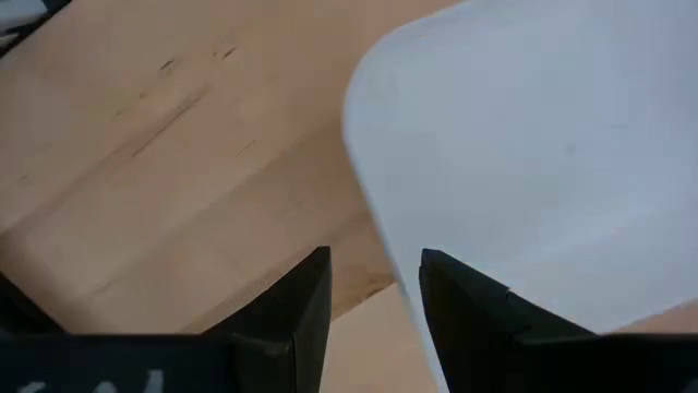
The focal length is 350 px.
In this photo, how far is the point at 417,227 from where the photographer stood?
0.185 m

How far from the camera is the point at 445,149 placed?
17.4cm

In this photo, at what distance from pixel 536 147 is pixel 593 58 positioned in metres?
0.048

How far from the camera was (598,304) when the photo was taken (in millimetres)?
205

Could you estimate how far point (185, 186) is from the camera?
17.1 centimetres

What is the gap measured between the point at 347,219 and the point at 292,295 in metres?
0.110

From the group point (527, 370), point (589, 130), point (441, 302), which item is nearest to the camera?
point (527, 370)

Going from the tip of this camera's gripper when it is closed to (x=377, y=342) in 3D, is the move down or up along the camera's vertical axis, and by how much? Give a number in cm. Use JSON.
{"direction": "down", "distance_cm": 6.3}

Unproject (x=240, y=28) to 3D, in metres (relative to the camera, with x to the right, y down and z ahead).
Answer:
(-0.047, -0.074, 0.154)

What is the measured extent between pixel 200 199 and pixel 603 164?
20.6cm

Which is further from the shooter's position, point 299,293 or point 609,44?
point 609,44

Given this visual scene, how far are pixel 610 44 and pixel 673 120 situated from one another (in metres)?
0.055

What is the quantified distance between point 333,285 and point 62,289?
0.139 metres

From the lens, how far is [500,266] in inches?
7.63

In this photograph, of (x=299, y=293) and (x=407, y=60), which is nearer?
(x=299, y=293)

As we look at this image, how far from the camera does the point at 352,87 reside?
0.164 m

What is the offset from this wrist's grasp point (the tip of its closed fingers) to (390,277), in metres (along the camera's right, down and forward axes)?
(0.013, 0.024, 0.083)

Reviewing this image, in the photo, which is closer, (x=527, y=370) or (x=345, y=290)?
(x=527, y=370)

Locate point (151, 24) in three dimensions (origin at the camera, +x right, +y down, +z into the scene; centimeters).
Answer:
(-8.4, -7.5, 15.1)

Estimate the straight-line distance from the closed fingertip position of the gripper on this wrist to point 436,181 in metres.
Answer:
0.082

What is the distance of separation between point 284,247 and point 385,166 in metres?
0.066

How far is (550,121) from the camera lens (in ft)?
0.573

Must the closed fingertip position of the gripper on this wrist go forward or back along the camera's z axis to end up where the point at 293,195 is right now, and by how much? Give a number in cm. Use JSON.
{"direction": "forward", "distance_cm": 6.7}

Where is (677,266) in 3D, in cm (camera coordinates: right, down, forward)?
(18.9, 3.9, 20.2)

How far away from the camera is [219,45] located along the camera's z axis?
0.508ft

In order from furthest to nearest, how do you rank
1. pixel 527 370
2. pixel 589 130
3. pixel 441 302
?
pixel 589 130, pixel 441 302, pixel 527 370

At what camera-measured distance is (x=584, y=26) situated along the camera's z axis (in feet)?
0.537
